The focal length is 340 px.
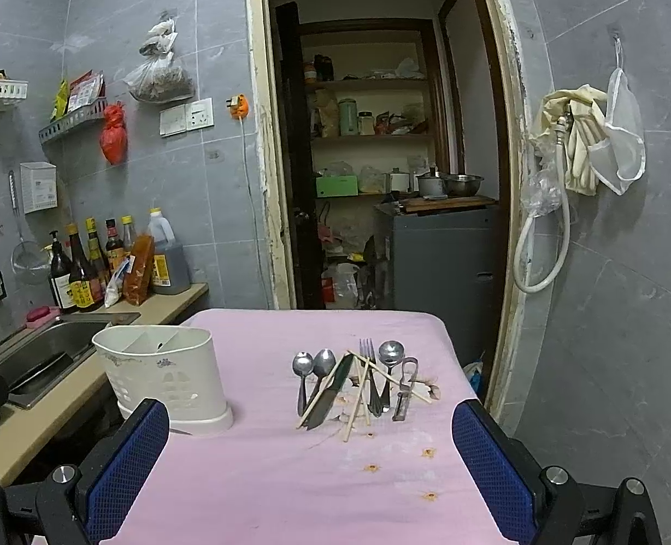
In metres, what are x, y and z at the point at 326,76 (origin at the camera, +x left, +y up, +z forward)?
(0.033, 1.283, 1.919)

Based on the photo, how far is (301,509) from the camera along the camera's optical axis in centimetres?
26.0

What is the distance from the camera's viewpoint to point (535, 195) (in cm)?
72.0

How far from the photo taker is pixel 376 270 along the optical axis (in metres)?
1.786

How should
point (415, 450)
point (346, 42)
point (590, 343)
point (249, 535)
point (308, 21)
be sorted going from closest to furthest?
point (249, 535) < point (415, 450) < point (590, 343) < point (308, 21) < point (346, 42)

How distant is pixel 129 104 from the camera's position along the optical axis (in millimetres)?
816

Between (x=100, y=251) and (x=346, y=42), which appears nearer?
(x=100, y=251)

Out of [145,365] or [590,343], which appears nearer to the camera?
[145,365]

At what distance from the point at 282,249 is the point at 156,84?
0.610 metres

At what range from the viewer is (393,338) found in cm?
58.7

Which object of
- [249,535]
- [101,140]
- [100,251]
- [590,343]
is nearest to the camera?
[249,535]

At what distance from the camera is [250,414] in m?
0.413

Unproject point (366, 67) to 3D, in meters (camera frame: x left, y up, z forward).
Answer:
(-0.234, 1.390, 1.968)

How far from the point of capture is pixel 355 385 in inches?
18.56

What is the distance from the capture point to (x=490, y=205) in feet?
4.072

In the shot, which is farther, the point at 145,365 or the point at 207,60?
the point at 207,60

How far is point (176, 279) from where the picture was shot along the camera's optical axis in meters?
0.883

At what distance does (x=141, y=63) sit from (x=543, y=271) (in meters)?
1.383

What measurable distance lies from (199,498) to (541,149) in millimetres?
982

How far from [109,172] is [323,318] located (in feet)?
2.817

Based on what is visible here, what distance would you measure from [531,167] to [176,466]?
104.3cm

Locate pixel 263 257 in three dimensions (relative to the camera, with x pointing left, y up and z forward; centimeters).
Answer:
(20.6, 4.4, 94.5)

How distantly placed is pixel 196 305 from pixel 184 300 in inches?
6.52
